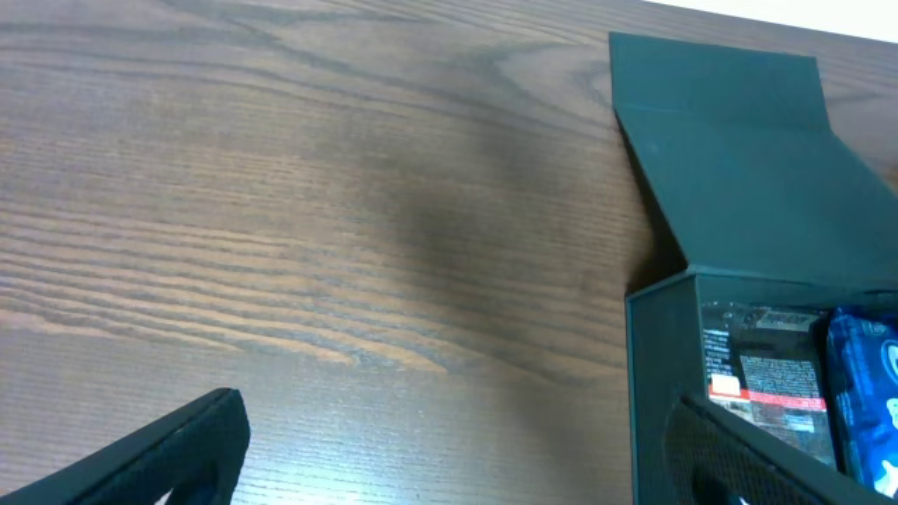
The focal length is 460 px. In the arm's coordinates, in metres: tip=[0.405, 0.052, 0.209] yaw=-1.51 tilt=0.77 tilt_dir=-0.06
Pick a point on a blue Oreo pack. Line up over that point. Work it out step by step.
Blue Oreo pack: pixel (862, 341)
Where the gripper would land: (412, 404)
Offset right in the image: about 0.299 m
Offset up in the image: about 0.041 m
Image right, in the arm's axes = (cos(yaw), sin(yaw)) = (cos(-1.51), sin(-1.51)) = (0.061, -0.998)
Image up, in the arm's axes = (-sin(yaw), cos(yaw)) = (0.998, 0.061)
Move = offset right * image right + offset up * image up = 0.299 * (0.061, -0.998) + 0.041 * (0.998, 0.061) = (0.059, -0.296) m
Goal = tip + move = (0.405, 0.052) + (0.059, -0.296) = (0.464, -0.244) m
Length of the move = sqrt(0.059^2 + (-0.296)^2) = 0.302 m
Lined up before moving (within 0.02 m)? 0.302 >= 0.02, so no
